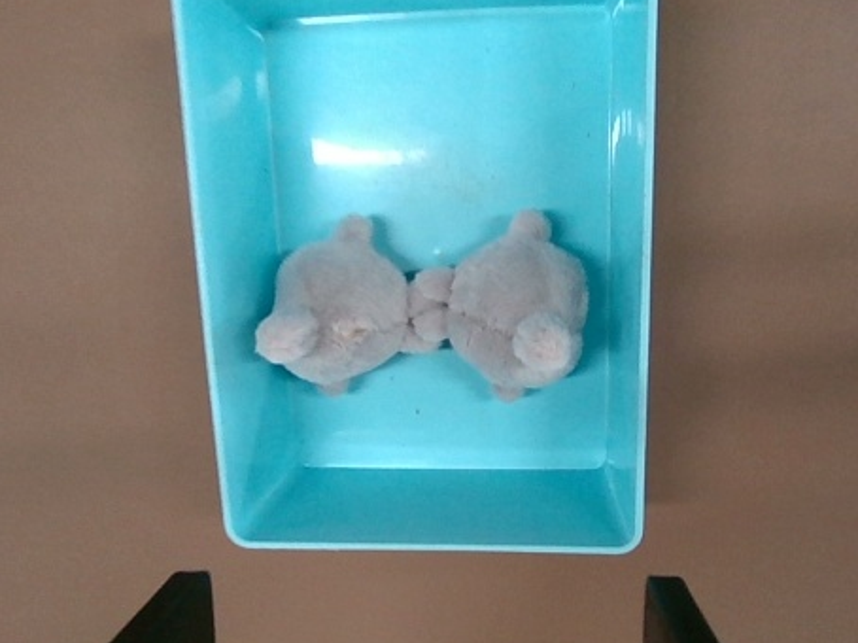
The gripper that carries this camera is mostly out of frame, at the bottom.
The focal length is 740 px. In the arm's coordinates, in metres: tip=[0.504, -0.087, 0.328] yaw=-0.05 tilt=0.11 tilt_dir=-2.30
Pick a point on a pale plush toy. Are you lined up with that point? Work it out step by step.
Pale plush toy: pixel (513, 322)
Where the gripper would land: (490, 363)
Gap right in the image ≈ 0.014 m
Gap up in the image ≈ 0.027 m
Image right, in the arm's axes = (cos(yaw), sin(yaw)) = (cos(-0.05), sin(-0.05)) = (0.999, -0.050)
Image up, in the arm's axes = (-sin(yaw), cos(yaw)) = (0.050, 0.999)
Move = gap right * image right + gap up * image up = 0.014 * (0.999, -0.050) + 0.027 * (0.050, 0.999) = (0.015, 0.026) m
New position = tip + move = (0.504, -0.087) + (0.015, 0.026) = (0.519, -0.061) m
Length of the move = sqrt(0.015^2 + 0.026^2) = 0.030 m
Lined up (within 0.02 m)? 0.030 >= 0.02, so no
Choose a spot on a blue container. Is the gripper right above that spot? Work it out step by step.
Blue container: pixel (433, 91)
Where the gripper would land: (490, 363)
Gap right in the image ≈ -0.036 m
Gap up in the image ≈ 0.164 m
Image right, in the arm's axes = (cos(yaw), sin(yaw)) = (cos(-0.05), sin(-0.05)) = (0.999, -0.050)
Image up, in the arm's axes = (-sin(yaw), cos(yaw)) = (0.050, 0.999)
Move = gap right * image right + gap up * image up = -0.036 * (0.999, -0.050) + 0.164 * (0.050, 0.999) = (-0.028, 0.166) m
New position = tip + move = (0.504, -0.087) + (-0.028, 0.166) = (0.476, 0.079) m
Length of the move = sqrt((-0.028)^2 + 0.166^2) = 0.168 m
Lined up (within 0.02 m)? 0.168 >= 0.02, so no
